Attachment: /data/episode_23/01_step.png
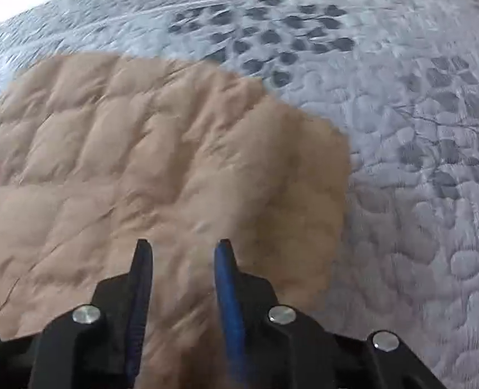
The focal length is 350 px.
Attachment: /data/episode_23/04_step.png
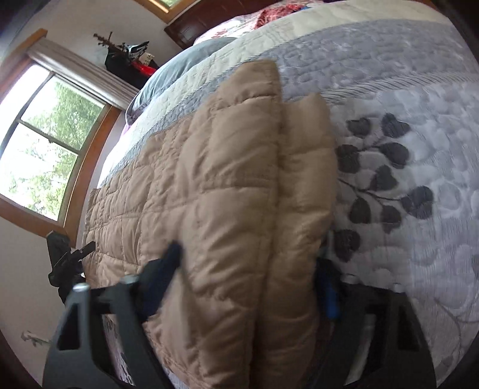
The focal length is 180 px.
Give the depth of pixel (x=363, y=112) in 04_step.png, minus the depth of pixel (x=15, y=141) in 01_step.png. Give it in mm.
-96
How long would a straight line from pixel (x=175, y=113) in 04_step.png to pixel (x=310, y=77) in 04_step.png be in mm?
237
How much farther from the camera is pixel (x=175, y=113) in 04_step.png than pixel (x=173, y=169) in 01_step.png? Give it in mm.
123
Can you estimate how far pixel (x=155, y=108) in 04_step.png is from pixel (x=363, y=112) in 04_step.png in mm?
474
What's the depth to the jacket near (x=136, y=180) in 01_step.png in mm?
165
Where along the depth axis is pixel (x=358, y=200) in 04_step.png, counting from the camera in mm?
89
